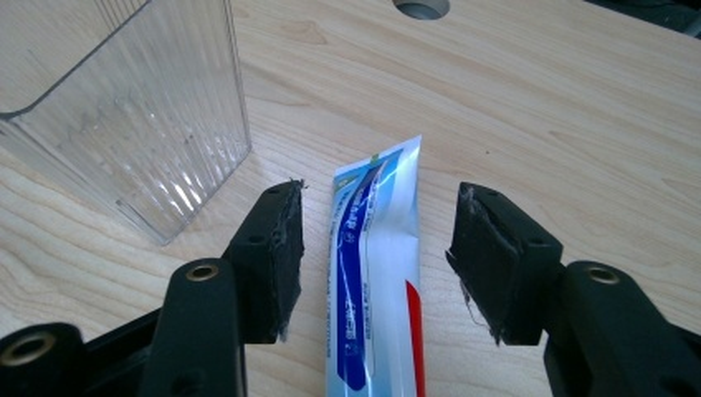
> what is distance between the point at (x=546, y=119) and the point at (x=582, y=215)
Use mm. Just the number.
74
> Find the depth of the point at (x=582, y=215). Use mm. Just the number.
215
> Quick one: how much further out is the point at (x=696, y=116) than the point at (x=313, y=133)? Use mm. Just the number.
35
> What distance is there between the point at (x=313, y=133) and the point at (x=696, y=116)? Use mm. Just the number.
281
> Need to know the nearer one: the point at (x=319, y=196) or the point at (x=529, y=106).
point at (x=319, y=196)
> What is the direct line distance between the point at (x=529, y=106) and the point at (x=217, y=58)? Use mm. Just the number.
212
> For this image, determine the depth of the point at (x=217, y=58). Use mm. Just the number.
148
